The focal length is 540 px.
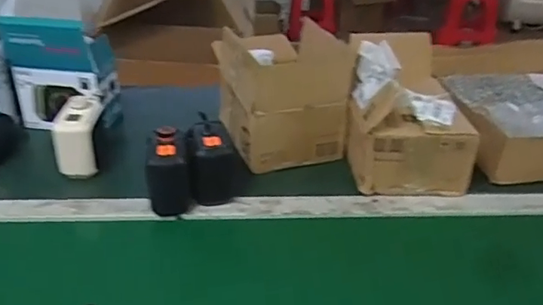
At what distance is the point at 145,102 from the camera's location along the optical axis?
1.089 metres

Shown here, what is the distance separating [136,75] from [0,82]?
1.315 metres

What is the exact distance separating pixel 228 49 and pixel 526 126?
0.504 metres

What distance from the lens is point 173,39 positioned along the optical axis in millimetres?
2102

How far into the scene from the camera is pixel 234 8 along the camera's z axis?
2.287 meters

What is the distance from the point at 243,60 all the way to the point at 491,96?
534 mm

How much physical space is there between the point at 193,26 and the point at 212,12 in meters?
0.096

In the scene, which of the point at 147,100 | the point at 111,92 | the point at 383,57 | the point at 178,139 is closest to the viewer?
the point at 178,139

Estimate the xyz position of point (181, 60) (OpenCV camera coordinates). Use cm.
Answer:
(-35.4, -36.0, 213.1)

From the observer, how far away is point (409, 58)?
35.50 inches

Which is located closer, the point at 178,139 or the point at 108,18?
the point at 178,139

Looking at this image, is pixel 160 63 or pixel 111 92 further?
pixel 160 63

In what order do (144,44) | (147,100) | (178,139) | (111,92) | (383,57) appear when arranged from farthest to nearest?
(144,44), (147,100), (111,92), (383,57), (178,139)

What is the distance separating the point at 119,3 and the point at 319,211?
71.36 inches

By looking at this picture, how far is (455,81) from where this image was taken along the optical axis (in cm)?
108.1

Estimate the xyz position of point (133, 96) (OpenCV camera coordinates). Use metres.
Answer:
(-0.276, -0.112, 1.082)

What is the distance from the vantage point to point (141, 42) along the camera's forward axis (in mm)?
2126

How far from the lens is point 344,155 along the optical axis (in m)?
0.847

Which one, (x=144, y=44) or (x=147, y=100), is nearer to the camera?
(x=147, y=100)

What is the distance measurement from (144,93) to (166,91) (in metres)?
0.043

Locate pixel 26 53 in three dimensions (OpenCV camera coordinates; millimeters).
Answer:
(-380, -153, 844)

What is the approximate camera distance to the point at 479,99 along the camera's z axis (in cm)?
103.3

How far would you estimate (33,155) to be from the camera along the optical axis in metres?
0.875
